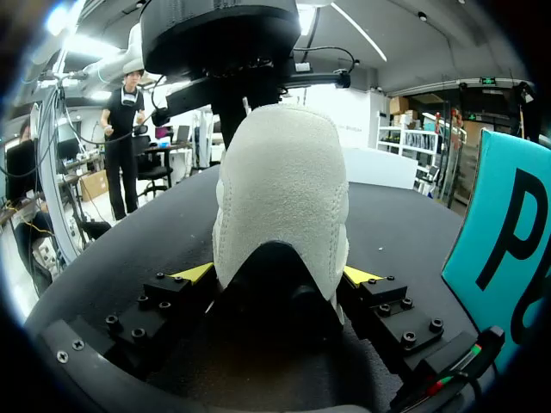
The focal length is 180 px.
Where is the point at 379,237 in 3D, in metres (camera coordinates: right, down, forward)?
(0.132, 0.045, 0.205)

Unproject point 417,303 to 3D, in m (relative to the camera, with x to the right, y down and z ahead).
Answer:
(0.118, 0.085, 0.101)

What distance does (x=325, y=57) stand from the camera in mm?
3531

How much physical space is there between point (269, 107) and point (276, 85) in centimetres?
4.1

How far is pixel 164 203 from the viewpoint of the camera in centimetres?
26.9

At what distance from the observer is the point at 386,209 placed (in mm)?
301

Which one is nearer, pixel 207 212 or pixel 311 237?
pixel 311 237

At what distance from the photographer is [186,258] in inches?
5.92

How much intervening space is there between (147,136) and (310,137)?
2.881 m

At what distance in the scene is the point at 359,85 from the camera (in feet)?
12.671

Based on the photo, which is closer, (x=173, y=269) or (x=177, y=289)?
(x=177, y=289)

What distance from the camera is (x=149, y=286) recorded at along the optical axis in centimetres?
6.1

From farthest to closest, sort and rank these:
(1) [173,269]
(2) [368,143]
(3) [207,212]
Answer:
1. (2) [368,143]
2. (3) [207,212]
3. (1) [173,269]

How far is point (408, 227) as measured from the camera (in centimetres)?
23.3

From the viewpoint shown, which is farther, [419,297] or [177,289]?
[419,297]

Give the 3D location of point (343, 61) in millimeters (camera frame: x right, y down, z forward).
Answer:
(1778, -3798, 3561)

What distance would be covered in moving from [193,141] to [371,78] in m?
4.821

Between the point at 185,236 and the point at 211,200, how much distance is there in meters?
0.112

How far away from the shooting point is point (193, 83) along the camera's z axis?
9.5 centimetres

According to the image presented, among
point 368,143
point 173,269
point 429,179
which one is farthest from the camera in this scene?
point 368,143

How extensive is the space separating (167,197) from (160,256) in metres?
0.187

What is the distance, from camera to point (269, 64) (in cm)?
9.4

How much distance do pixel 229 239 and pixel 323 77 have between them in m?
0.123
